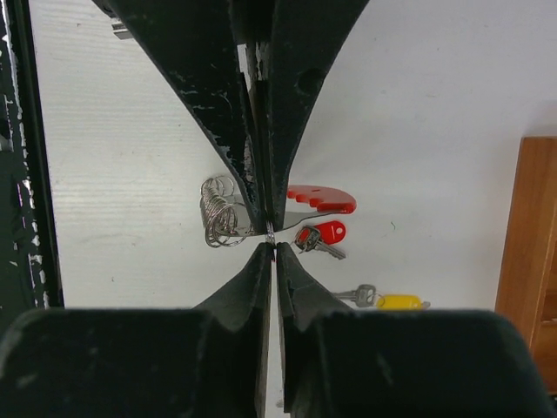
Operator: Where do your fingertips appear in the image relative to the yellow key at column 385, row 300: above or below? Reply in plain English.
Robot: The fingertips appear above the yellow key at column 385, row 300 in the image.
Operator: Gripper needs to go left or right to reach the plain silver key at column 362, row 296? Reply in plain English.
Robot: The lateral correction needed for the plain silver key at column 362, row 296 is to the right.
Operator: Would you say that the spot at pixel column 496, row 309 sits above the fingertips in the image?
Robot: No.
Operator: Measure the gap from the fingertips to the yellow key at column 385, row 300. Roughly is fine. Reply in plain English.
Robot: Measured at the fingertips, my distance to the yellow key at column 385, row 300 is 24 cm.
